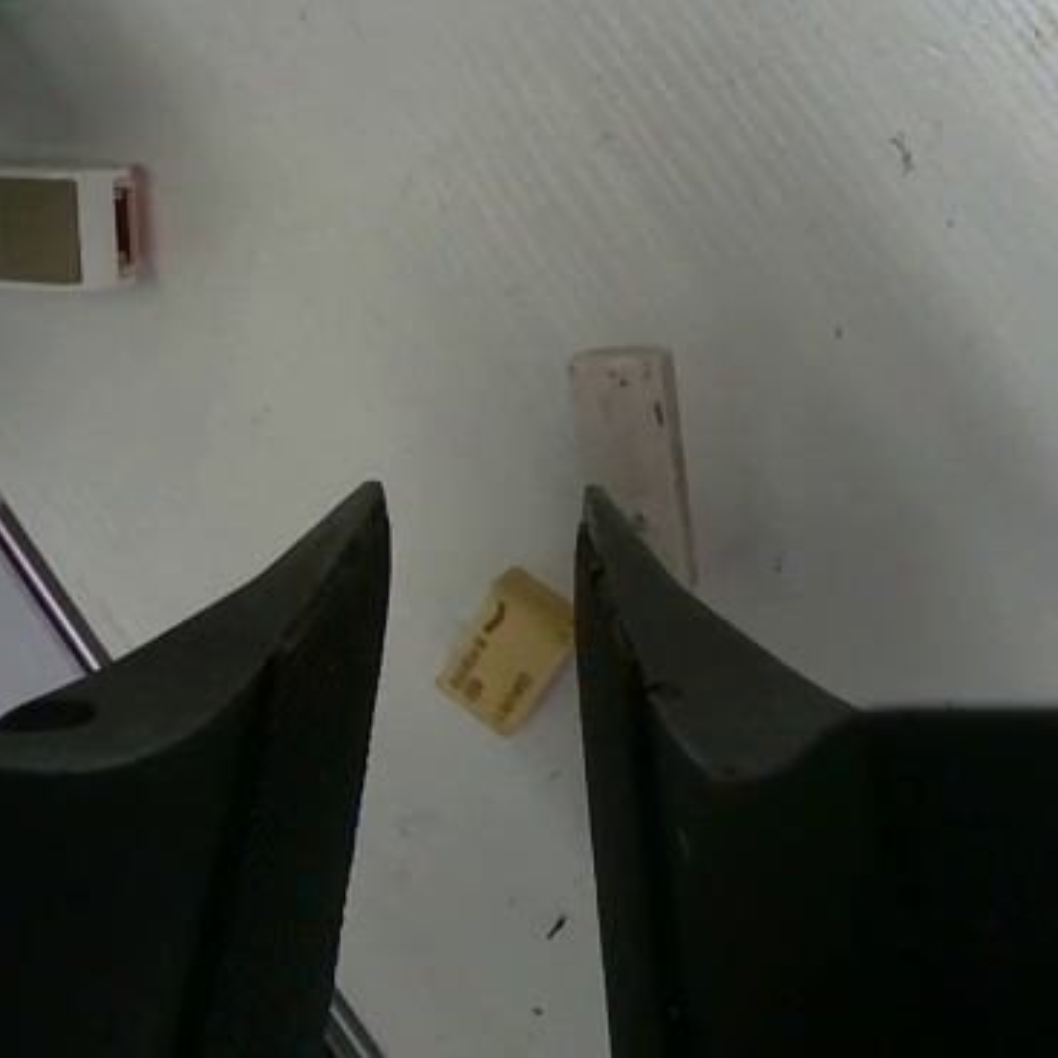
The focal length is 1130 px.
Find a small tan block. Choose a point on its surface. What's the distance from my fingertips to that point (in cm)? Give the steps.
Where the fingertips would meet: pixel (480, 509), depth ≈ 14.9 cm
Small tan block: pixel (500, 670), depth ≈ 25.8 cm
Ahead = object depth - fingertip depth = 25.8 - 14.9 = 10.9 cm
Right of the fingertips ≈ 0.0 cm
Down from the fingertips ≈ 4.9 cm
Straight-line distance = sqrt(ahead^2 + right^2 + down^2) = sqrt(10.9^2 + 0.0^2 + 4.9^2) = 12.0 cm
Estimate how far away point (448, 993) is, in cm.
30.3
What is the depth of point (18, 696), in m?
0.333
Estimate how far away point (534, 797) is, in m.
0.278
